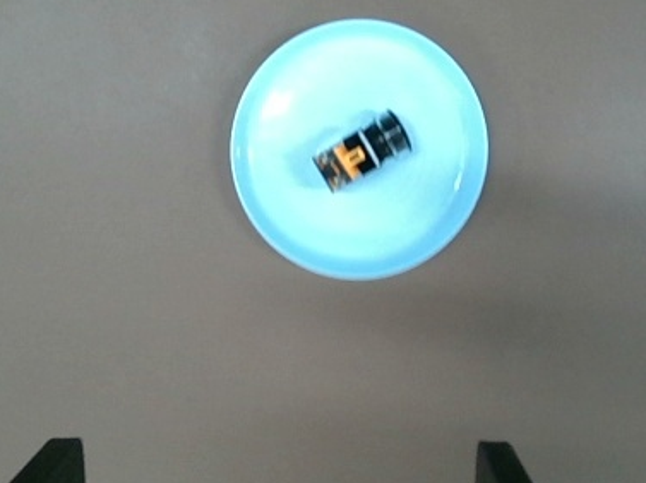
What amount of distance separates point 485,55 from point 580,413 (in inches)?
11.53

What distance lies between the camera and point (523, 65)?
0.489m

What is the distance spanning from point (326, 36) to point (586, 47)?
194 mm

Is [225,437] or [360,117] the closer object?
[360,117]

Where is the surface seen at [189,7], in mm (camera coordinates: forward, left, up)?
(479, 97, 170)

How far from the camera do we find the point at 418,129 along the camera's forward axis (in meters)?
0.491

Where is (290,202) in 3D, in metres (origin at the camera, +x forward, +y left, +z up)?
(0.498, 0.024, 0.029)

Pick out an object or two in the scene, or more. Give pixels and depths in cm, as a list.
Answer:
- orange switch [362, 151]: 46.1 cm
- light blue plate [281, 192]: 49.7 cm

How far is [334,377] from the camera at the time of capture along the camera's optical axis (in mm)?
527

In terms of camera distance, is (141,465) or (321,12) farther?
(141,465)

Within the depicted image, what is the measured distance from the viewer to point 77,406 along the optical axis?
529mm

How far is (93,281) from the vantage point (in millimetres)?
512

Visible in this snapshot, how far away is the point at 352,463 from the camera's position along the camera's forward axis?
0.540m

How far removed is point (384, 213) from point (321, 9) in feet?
0.515

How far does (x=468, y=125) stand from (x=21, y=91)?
331 millimetres

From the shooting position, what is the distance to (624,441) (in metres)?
0.539

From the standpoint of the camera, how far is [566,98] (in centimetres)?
49.3
